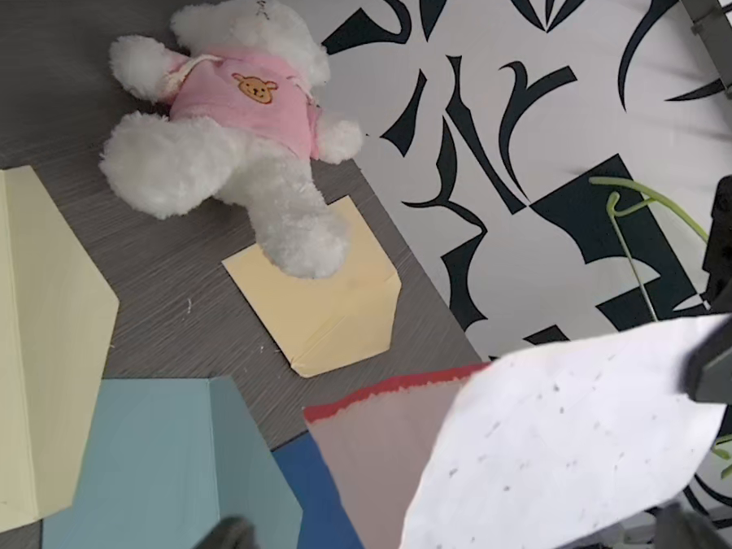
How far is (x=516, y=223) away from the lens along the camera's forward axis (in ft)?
2.423

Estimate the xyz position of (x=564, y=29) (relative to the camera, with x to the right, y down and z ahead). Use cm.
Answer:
(24.2, -27.8, 61.4)

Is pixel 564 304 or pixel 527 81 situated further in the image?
pixel 564 304

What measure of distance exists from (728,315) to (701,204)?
1.858 feet

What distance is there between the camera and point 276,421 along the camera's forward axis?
495mm

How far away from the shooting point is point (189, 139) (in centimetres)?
41.9

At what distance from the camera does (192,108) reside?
18.90 inches

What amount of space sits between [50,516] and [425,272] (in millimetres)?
570

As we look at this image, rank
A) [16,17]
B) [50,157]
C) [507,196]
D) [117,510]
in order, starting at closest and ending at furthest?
[117,510] → [50,157] → [16,17] → [507,196]

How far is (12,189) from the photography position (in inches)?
16.24

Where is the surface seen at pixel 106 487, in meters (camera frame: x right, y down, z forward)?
(-0.160, 0.125, 0.386)

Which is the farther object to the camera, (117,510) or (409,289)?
(409,289)

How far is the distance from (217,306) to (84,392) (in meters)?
0.141

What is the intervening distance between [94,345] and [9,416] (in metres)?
0.055

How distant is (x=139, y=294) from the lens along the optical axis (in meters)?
0.453

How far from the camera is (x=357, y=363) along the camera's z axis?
0.594 meters

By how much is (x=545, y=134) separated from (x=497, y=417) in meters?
0.620

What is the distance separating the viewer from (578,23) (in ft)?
1.984

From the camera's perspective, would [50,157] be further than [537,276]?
No

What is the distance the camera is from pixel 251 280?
533mm

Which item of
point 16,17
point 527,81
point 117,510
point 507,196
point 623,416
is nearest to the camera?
point 623,416

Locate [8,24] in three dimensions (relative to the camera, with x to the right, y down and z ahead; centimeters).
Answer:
(-27.7, -18.7, 46.8)

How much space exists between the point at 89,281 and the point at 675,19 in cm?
61.6
